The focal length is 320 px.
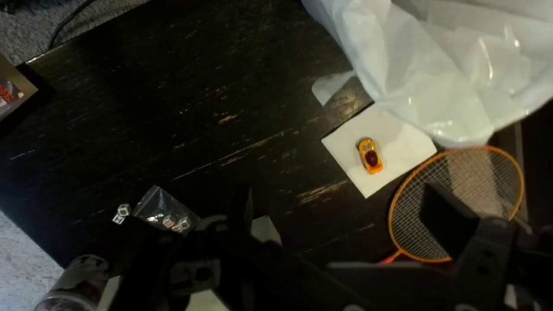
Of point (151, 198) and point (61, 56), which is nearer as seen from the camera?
point (61, 56)

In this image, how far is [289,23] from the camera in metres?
0.49

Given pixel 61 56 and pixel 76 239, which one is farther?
pixel 76 239

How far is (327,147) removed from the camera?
0.59 metres

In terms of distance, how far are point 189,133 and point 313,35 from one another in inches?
10.42

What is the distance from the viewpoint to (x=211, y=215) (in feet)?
2.08

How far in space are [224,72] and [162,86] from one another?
103 mm

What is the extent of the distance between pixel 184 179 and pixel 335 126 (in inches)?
11.70

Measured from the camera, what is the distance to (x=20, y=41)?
841 millimetres

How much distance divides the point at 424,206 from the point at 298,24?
410 mm

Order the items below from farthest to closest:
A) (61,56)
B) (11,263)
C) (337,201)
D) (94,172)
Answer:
(11,263)
(337,201)
(94,172)
(61,56)

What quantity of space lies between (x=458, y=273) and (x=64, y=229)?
28.18 inches

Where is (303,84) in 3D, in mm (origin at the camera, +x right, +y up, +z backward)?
(42, 125, -536)

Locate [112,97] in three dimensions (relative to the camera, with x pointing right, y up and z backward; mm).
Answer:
(-271, 98, -515)

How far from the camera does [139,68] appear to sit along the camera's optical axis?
1.637 feet

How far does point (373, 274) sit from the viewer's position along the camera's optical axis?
0.09 metres

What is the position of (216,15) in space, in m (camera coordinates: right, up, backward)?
(-0.093, 0.214, -0.476)

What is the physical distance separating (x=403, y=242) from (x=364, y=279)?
68.6 cm

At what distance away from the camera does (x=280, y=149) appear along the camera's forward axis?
586 mm

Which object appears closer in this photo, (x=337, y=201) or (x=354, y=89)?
(x=354, y=89)

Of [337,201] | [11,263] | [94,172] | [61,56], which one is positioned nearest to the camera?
[61,56]

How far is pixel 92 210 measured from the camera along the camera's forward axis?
0.60 m

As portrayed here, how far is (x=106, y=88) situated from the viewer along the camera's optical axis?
0.51 metres
